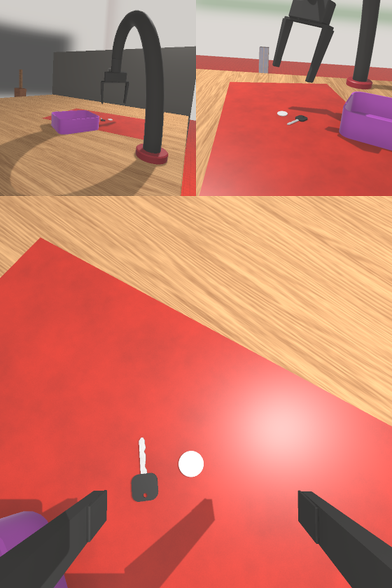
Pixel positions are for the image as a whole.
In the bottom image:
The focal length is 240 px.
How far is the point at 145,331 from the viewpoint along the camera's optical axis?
0.894 feet

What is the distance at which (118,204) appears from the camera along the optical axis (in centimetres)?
32.0

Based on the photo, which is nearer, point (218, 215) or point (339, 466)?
point (339, 466)

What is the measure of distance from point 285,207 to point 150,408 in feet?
1.07

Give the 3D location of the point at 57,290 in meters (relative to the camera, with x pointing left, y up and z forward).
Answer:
(0.160, 0.117, 0.281)

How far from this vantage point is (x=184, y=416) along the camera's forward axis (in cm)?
24.8

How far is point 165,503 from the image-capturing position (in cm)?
22.6

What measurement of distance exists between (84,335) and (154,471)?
16.6 cm

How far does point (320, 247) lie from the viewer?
0.31 m

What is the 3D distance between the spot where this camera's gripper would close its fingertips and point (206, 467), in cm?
9.6

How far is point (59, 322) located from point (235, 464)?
0.797 ft

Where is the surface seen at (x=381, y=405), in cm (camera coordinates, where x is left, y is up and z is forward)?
(-19.8, -1.5, 26.0)

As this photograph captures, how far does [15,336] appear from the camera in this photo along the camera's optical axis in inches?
10.41

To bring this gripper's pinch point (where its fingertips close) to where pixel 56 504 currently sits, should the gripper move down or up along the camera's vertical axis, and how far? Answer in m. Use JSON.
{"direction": "down", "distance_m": 0.037}

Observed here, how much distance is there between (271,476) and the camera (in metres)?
0.24

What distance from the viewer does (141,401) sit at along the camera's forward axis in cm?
25.1

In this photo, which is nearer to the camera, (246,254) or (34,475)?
(34,475)

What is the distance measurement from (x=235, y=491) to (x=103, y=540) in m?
0.13

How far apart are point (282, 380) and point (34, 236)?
0.34m

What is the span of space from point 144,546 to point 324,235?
419 millimetres

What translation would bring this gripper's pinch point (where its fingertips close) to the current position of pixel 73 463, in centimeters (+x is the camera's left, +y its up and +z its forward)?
(12.1, -0.3, 9.2)

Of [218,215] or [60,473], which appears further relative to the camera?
[218,215]

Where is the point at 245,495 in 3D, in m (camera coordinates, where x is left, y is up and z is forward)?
(-0.047, -0.099, 0.231)

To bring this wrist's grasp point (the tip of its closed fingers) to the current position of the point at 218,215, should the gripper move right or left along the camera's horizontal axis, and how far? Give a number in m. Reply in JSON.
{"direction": "right", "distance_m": 0.026}

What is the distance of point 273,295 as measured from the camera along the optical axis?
29.2 cm
